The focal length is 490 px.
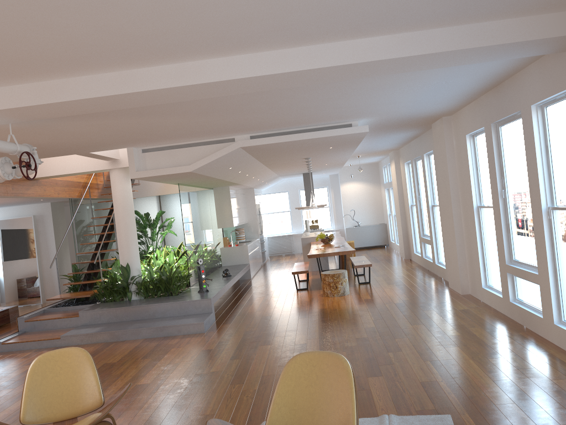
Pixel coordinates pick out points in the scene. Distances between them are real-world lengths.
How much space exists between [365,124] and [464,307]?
293 cm

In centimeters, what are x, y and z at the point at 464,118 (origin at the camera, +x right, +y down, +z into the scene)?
(251, -130, 679)

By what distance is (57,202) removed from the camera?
11.8m

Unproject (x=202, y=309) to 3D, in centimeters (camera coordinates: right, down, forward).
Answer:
(-122, 148, 746)

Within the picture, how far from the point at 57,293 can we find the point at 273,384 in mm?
8817

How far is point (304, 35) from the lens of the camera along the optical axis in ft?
11.2

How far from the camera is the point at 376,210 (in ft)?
52.6

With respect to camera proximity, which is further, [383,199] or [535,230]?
[383,199]

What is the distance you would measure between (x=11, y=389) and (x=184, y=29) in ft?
14.5

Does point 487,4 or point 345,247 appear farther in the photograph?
point 345,247

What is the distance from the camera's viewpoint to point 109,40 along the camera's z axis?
3.11 m

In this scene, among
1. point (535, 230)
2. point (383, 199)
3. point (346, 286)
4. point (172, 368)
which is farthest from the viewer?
point (383, 199)

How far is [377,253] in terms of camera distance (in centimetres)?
1403

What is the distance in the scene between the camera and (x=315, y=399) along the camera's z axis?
2.82 meters

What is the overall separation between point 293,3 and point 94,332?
575cm

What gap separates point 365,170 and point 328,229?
2400 millimetres

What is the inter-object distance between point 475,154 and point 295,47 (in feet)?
13.3

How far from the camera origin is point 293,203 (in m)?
16.8

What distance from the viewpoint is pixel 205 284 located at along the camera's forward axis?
816 centimetres

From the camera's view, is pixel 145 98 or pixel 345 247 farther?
pixel 345 247

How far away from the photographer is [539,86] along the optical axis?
14.9 ft

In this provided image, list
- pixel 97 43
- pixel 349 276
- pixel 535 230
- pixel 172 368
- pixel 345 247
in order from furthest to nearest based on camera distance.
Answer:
1. pixel 349 276
2. pixel 345 247
3. pixel 172 368
4. pixel 535 230
5. pixel 97 43

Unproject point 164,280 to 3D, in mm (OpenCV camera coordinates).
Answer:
(-1938, 1116, 8014)
